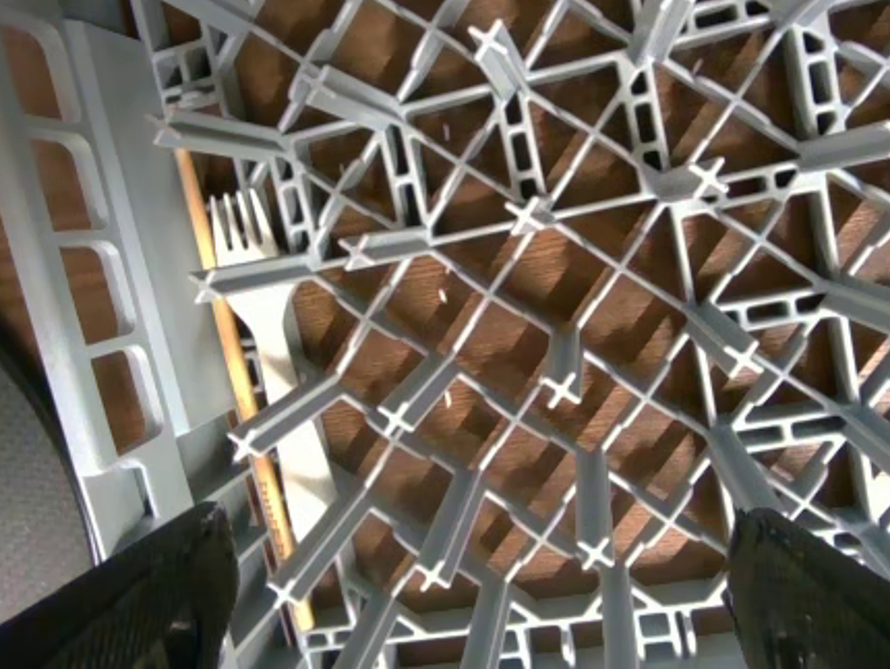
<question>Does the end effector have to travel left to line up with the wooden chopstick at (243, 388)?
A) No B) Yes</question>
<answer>B) Yes</answer>
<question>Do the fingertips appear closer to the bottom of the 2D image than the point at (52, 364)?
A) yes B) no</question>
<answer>A) yes</answer>
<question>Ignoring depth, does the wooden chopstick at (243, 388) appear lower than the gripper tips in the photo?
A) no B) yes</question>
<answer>A) no</answer>
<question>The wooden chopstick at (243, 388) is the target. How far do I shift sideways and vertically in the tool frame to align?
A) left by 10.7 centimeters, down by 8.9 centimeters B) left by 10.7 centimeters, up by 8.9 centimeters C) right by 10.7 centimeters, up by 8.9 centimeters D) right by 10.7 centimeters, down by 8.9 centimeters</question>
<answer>A) left by 10.7 centimeters, down by 8.9 centimeters</answer>
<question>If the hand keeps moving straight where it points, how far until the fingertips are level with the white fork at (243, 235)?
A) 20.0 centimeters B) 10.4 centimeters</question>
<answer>A) 20.0 centimeters</answer>
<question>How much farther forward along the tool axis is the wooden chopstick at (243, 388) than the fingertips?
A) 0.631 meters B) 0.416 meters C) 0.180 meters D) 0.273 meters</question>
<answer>C) 0.180 meters</answer>
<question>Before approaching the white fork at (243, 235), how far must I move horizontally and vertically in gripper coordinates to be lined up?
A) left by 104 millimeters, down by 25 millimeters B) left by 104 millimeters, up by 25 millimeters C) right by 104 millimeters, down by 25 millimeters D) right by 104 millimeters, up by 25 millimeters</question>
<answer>A) left by 104 millimeters, down by 25 millimeters</answer>
